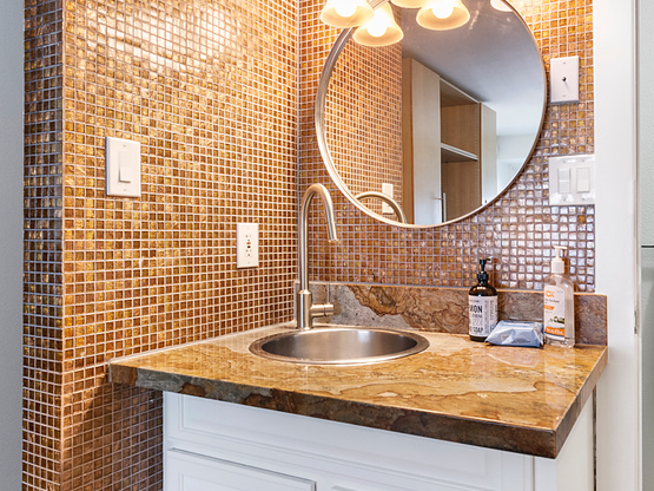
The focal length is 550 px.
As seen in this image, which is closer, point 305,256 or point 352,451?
point 352,451

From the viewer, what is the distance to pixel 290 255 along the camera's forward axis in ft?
5.74

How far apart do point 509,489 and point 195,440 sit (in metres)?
0.70

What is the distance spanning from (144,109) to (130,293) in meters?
0.41

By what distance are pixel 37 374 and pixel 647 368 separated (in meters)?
2.15

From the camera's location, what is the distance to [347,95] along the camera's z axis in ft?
5.47

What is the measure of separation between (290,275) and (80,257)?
68cm

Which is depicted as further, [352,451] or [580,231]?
[580,231]

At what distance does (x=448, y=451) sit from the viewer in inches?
34.5

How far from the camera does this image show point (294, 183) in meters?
1.76

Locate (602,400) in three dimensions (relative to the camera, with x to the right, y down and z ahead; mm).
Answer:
(658, 370, 1226)

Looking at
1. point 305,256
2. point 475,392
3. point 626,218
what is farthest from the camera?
point 305,256

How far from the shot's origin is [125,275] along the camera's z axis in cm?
128

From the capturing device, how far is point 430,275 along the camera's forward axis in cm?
151

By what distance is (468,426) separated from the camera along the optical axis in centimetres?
76

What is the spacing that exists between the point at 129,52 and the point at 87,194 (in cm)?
33

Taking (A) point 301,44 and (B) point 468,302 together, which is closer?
(B) point 468,302

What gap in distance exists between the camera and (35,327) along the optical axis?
3.99 ft

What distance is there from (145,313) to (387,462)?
26.2 inches

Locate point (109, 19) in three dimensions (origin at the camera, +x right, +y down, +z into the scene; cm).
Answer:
(-45, -48, 124)

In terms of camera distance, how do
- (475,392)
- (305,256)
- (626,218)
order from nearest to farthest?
(475,392), (626,218), (305,256)

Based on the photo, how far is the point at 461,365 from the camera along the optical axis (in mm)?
1091

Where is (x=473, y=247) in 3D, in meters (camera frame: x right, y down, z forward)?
(0.40, 0.00, 1.44)
